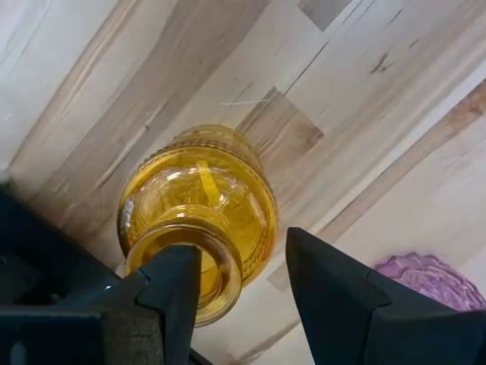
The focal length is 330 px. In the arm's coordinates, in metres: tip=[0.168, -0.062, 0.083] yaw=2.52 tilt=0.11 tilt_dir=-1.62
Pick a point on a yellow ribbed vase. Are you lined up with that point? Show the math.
Yellow ribbed vase: pixel (208, 188)
Where the gripper would land: (248, 233)
Gap right in the image ≈ -0.015 m
Gap up in the image ≈ 0.015 m
Image right, in the arm's axes = (cos(yaw), sin(yaw)) = (cos(2.52), sin(2.52)) = (-0.813, 0.582)
Image up, in the arm's axes = (-sin(yaw), cos(yaw)) = (-0.582, -0.813)
Move = gap right × image right + gap up × image up = -0.015 × (-0.813, 0.582) + 0.015 × (-0.582, -0.813) = (0.003, -0.021) m
Target = tip + move = (0.168, -0.062) + (0.003, -0.021) = (0.171, -0.083) m
Length of the move = √(0.003² + (-0.021)²) = 0.021 m
Lined up (within 0.02 m)? 0.021 ≥ 0.02, so no
